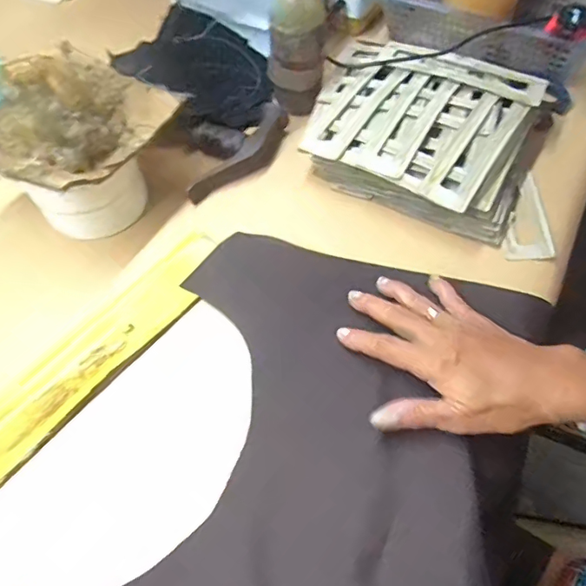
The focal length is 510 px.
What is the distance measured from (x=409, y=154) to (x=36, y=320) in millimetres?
441

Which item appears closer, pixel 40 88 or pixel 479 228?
pixel 40 88

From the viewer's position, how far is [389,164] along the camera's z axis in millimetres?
415

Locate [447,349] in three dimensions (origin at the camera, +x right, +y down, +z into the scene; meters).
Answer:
(0.104, 0.038, 0.328)

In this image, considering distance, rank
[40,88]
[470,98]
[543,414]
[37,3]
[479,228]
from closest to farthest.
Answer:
1. [543,414]
2. [40,88]
3. [479,228]
4. [470,98]
5. [37,3]

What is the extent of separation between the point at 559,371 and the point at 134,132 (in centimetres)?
35.0

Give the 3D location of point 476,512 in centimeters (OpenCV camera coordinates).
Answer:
(11.1, 13.3, 29.5)

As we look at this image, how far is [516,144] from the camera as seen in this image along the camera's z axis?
1.380 feet

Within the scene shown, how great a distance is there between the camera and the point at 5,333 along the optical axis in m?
0.566

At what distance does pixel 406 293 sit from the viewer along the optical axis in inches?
14.78

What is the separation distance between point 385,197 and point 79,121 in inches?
9.58

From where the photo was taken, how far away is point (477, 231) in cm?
41.1

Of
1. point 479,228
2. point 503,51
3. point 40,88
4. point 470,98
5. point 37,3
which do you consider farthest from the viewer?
point 37,3

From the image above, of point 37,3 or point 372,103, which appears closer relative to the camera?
point 372,103

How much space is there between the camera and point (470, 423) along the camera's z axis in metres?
0.308

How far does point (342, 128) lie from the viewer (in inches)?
17.44

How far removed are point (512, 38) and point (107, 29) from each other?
0.522m

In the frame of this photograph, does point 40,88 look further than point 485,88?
No

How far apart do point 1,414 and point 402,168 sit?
345 mm

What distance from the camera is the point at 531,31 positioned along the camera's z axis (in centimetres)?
48.1

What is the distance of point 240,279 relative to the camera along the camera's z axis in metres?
0.402

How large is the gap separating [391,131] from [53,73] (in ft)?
0.844

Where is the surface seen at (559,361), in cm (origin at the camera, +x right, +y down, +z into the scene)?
(16.9, 4.3, 30.7)
